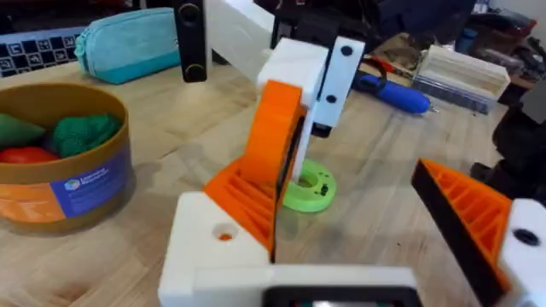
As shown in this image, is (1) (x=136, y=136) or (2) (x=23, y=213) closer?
(2) (x=23, y=213)

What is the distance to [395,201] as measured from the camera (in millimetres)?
430

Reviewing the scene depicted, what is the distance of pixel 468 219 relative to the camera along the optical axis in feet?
0.338

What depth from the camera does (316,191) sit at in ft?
1.264

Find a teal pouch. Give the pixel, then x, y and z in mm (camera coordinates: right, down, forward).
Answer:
(128, 43), at (-238, -190, 519)

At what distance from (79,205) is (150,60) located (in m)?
0.362

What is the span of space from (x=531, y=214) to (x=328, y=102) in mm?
146

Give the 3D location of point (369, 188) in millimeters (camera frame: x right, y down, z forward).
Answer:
(141, 46, 441)

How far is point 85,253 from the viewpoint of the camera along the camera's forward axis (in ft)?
0.943

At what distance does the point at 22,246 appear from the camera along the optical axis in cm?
27.9

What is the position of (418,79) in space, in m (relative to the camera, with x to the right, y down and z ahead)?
(0.369, -0.192, 0.775)

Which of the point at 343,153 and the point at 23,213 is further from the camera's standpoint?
the point at 343,153

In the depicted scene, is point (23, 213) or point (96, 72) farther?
point (96, 72)

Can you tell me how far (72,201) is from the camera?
271mm

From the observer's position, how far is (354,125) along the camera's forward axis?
578 mm

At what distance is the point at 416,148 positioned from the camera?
555 mm

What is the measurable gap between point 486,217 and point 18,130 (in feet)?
1.156

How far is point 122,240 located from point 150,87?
0.324 m
